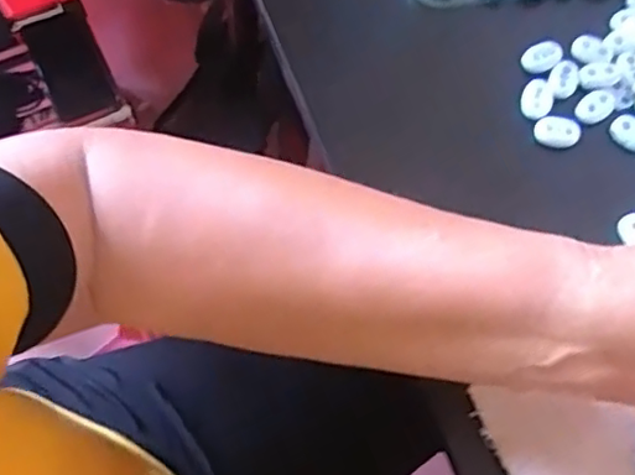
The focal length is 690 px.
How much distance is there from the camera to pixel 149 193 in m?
0.282

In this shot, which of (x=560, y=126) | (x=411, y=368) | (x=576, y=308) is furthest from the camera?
(x=560, y=126)

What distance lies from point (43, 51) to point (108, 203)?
0.738 metres

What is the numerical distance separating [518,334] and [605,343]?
28 mm

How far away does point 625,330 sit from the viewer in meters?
0.221

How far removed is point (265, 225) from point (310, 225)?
1.8 centimetres

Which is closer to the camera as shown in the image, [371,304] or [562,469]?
[371,304]

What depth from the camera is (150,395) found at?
0.471m

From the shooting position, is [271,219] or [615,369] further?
[271,219]

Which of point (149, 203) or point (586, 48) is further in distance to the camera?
point (586, 48)

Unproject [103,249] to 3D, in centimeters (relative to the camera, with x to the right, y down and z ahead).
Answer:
(-8.9, 0.5, 29.0)

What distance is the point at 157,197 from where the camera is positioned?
0.919 ft

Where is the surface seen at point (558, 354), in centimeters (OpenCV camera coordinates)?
(8.1, 3.9, 23.4)

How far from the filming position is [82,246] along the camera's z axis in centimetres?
28.9

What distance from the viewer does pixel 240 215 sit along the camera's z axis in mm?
273

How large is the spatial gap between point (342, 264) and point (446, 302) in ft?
0.132

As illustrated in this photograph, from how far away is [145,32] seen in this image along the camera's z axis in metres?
1.191

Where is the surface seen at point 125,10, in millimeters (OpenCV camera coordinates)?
(-320, -379, 1148)

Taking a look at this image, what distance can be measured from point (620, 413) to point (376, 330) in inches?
4.76

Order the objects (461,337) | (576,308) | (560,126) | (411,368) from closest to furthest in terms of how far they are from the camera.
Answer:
(576,308) < (461,337) < (411,368) < (560,126)

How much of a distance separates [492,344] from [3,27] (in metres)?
0.816

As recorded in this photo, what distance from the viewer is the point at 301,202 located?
0.898 ft

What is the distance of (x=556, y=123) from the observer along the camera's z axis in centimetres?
36.3
